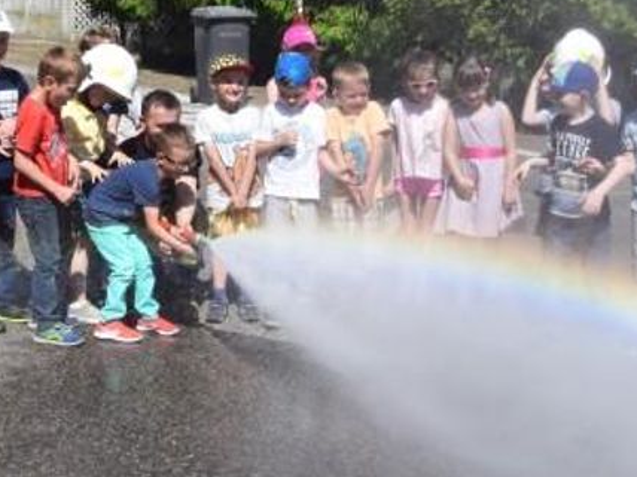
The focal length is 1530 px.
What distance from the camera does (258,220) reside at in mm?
9158

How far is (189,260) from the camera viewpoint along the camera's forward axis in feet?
31.4

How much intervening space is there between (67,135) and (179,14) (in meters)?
18.1

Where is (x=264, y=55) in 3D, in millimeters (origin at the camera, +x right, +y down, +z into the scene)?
(-906, -3051, 25326)

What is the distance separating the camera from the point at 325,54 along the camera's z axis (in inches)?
918

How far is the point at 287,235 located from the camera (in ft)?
29.8

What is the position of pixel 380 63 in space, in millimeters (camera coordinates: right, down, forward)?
(894, -2546, 22044)

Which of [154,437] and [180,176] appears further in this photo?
[180,176]

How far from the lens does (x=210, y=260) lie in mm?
9439

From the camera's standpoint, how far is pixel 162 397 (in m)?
7.59

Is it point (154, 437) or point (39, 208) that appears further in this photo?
point (39, 208)

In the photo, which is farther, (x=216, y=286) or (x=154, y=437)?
(x=216, y=286)

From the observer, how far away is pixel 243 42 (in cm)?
2015

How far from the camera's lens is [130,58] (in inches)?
368

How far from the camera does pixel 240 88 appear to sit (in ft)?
28.9

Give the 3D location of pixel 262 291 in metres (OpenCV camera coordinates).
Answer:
(-0.34, 0.33, 9.39)

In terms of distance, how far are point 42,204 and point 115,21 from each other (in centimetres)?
2083

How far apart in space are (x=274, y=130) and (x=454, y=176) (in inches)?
43.8

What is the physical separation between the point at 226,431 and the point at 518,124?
12.7 m

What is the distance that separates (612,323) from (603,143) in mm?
1002

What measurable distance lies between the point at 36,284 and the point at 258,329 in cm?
133
